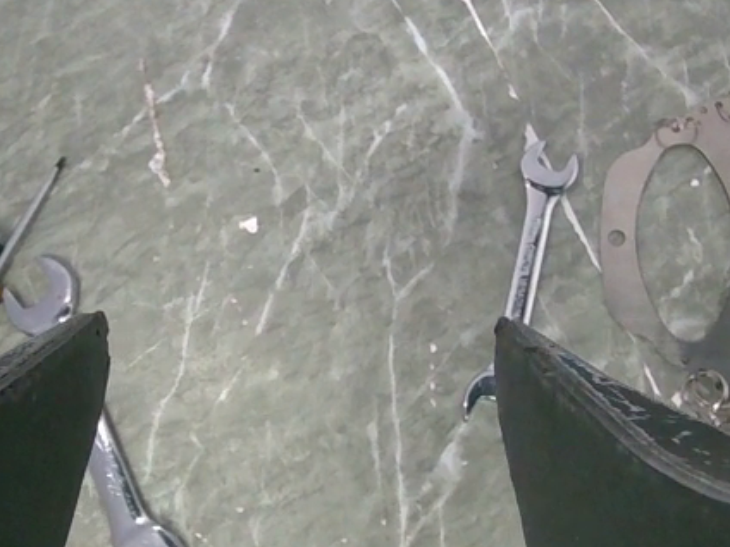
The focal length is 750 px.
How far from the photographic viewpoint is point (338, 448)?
0.408 m

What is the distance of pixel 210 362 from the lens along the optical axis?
435 mm

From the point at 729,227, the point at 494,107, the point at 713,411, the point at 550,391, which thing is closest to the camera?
the point at 550,391

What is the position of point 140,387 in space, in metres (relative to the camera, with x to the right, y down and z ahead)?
(-0.133, 0.068, 0.437)

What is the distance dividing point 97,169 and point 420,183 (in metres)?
0.218

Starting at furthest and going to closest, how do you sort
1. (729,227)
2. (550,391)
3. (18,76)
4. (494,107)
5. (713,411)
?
(18,76) > (494,107) > (729,227) > (713,411) > (550,391)

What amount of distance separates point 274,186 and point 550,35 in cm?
19.7

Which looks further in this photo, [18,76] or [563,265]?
[18,76]

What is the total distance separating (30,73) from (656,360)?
0.458 m

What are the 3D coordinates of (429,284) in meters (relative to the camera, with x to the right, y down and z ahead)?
(0.036, 0.006, 0.428)

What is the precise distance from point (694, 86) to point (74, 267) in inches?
15.57

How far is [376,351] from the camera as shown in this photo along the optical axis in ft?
1.384

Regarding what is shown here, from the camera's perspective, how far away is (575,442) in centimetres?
10.2

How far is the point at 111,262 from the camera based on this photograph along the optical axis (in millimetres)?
466

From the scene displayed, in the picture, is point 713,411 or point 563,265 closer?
point 713,411

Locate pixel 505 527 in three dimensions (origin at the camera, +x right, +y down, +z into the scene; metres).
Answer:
(0.070, 0.128, 0.384)

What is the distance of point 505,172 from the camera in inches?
17.41

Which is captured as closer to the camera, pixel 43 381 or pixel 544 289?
pixel 43 381

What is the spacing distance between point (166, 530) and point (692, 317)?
1.001 ft

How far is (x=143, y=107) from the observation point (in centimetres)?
49.9

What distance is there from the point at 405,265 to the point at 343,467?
0.387 ft

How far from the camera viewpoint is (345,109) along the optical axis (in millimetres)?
472

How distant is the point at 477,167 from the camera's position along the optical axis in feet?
1.463
